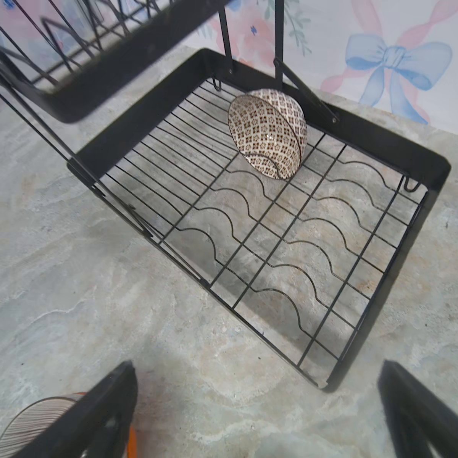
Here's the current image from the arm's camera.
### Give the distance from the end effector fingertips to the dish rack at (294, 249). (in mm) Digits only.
245

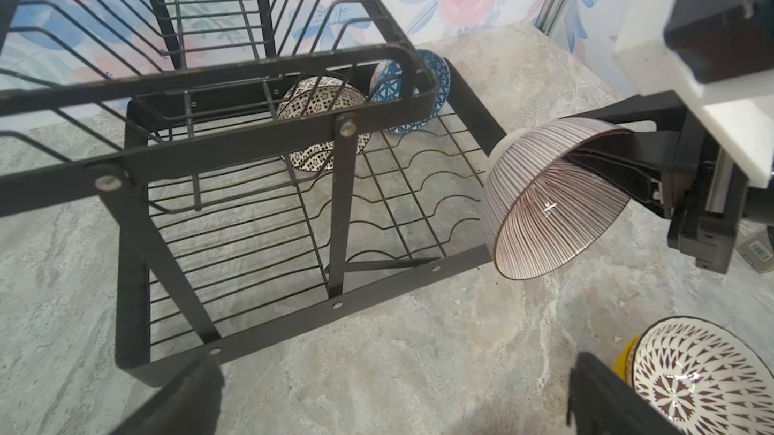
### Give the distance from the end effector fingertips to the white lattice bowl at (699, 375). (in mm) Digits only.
374

